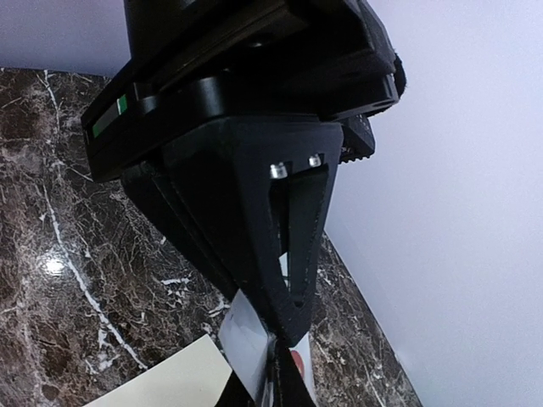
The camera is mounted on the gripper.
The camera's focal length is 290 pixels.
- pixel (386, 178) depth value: 57.4 cm
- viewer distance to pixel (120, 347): 25.3 cm
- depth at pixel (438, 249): 51.0 cm
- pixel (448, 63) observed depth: 45.8 cm
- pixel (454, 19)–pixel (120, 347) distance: 78.2 cm
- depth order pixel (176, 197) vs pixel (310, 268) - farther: pixel (310, 268)
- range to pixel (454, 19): 42.9 cm
